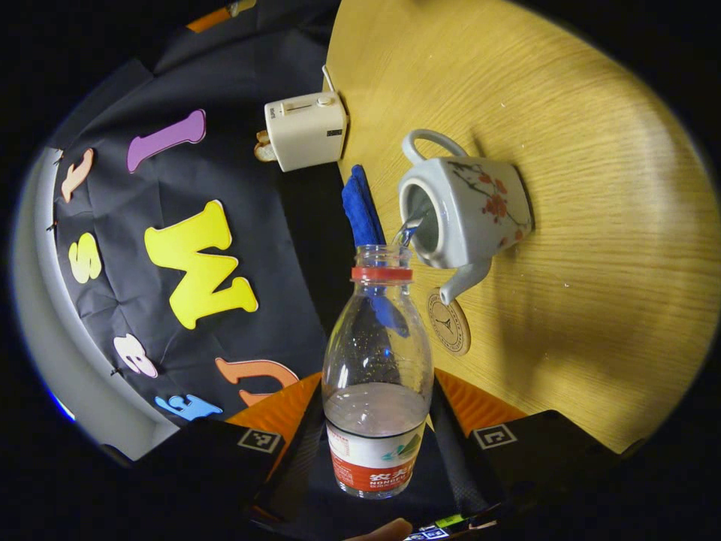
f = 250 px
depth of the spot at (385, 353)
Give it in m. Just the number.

0.094

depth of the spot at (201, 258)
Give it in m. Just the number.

0.556

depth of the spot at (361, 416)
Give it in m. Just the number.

0.086

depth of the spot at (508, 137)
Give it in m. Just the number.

0.107

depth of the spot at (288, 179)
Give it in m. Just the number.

0.563

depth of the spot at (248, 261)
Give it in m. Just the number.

0.580

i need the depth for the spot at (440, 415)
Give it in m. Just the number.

0.085

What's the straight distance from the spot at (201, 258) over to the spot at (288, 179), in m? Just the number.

0.340

